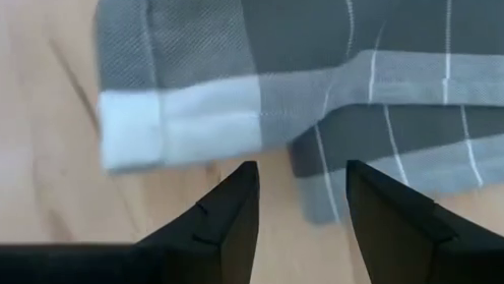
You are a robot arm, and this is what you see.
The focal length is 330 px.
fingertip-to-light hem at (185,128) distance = 0.04 meters.
